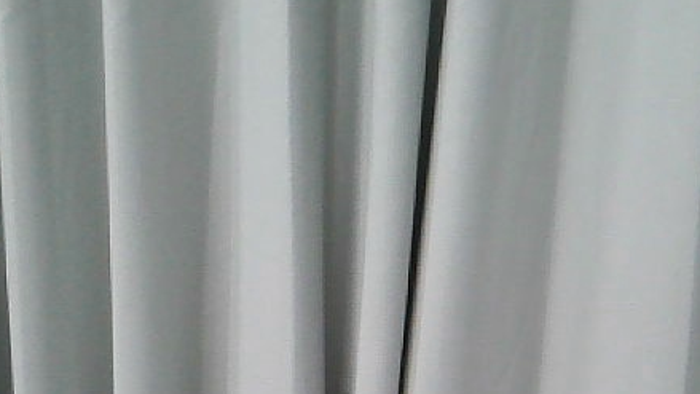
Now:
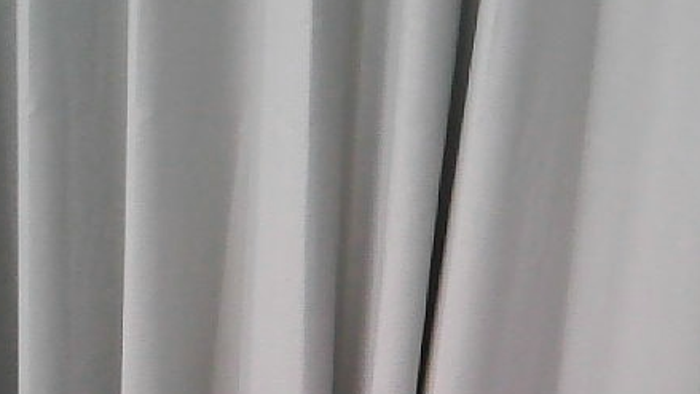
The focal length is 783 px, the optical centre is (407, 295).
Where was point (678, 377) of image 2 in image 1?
[667, 264]
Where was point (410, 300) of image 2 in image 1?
[398, 197]
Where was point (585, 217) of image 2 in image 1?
[573, 108]
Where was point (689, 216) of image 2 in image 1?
[677, 99]
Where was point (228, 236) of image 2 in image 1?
[213, 142]
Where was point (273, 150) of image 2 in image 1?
[253, 46]
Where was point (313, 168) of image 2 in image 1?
[295, 62]
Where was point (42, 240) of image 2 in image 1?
[24, 148]
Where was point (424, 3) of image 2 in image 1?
out of view
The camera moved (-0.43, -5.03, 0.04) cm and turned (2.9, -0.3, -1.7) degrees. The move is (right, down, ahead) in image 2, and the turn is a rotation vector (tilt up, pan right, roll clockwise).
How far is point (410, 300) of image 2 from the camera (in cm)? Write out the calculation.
Match in image 1: (398, 197)
Lens distortion: small
Without the rotation = (398, 197) rotated by (-2.9, 0.3, 1.7) degrees = (404, 237)
Shift in y = 237 - 300 = -63 px
Pixels from centre = 237 - 295 = -58 px
Depth = (focal length × move down - pixels from centre × move ahead) / shift = (783 × (-5.03) - (-58) × 0.04) / (-63) = (-3938.49 - (-2.32)) / (-63) = -3936.17 / (-63) = 62.5 cm
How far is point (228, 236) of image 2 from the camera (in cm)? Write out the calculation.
Match in image 1: (213, 142)
Lens distortion: small
Without the rotation = (213, 142) rotated by (-2.9, 0.3, 1.7) degrees = (223, 177)
Shift in y = 177 - 236 = -59 px
Pixels from centre = 177 - 295 = -118 px
Depth = (focal length × move down - pixels from centre × move ahead) / shift = (783 × (-5.03) - (-118) × 0.04) / (-59) = (-3938.49 - (-4.72)) / (-59) = -3933.77 / (-59) = 66.7 cm
